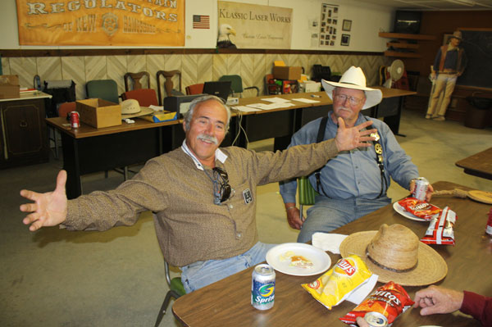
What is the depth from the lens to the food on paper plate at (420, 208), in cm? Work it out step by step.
Edges: (398, 201), (435, 214)
Real size across the view ≈ 19.7 cm
Apparent size = √((435 − 398)² + (214 − 201)²) = 39 px
Focal length ≈ 410 px
Depth = focal length × real size ÷ apparent size = 410 × 19.7 ÷ 39 = 207.1 cm
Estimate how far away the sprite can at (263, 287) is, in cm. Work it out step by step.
Edges: (264, 263), (262, 310)
Real size across the view ≈ 14.8 cm
Apparent size = √((264 − 262)² + (310 − 263)²) = 47 px
Depth = focal length × real size ÷ apparent size = 410 × 14.8 ÷ 47 = 129.1 cm
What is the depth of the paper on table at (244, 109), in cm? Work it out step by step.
Edges: (231, 107), (261, 110)
Real size across the view ≈ 34.8 cm
Apparent size = √((261 − 231)² + (110 − 107)²) = 30 px
Depth = focal length × real size ÷ apparent size = 410 × 34.8 ÷ 30 = 475.6 cm
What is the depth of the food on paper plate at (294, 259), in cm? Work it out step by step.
Edges: (281, 255), (311, 266)
Real size across the view ≈ 12.4 cm
Apparent size = √((311 − 281)² + (266 − 255)²) = 32 px
Depth = focal length × real size ÷ apparent size = 410 × 12.4 ÷ 32 = 158.9 cm
